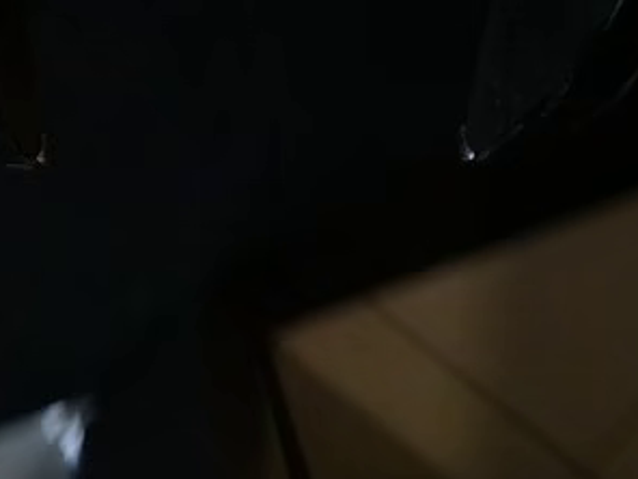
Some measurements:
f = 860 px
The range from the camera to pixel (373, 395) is 30.3 inches.
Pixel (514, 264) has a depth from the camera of 31.3 inches.
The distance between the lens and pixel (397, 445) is 30.6 inches.
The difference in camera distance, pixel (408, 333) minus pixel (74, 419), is 4.9 inches.
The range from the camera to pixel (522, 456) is 32.1 inches.
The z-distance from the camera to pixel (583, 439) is 32.6 inches.
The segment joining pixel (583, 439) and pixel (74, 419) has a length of 18.4 inches.
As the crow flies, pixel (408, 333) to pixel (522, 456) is 6.5 inches.
